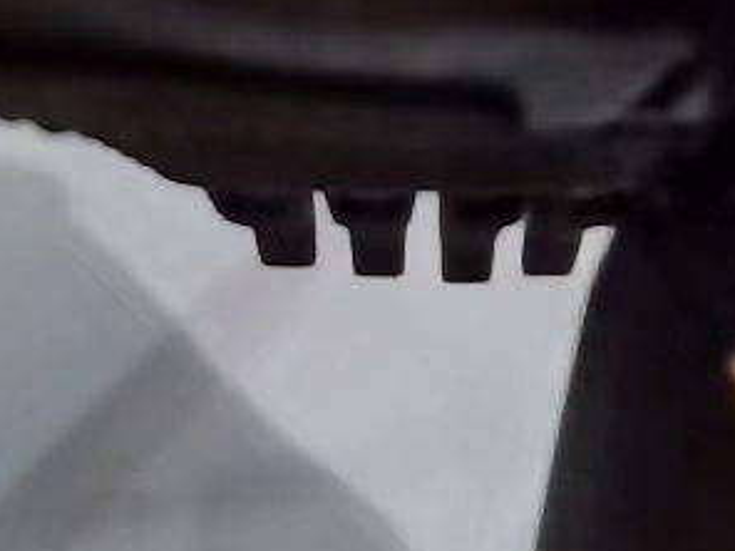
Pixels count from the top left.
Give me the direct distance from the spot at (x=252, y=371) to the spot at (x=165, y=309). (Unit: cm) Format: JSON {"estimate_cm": 11.5}
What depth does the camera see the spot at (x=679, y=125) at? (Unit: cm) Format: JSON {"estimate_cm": 5.5}
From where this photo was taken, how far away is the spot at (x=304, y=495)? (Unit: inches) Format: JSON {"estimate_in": 33.3}
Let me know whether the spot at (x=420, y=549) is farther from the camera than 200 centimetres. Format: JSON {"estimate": false}
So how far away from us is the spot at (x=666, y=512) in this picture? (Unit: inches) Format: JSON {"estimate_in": 1.8}
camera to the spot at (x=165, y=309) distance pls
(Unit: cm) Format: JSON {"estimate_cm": 80.6}
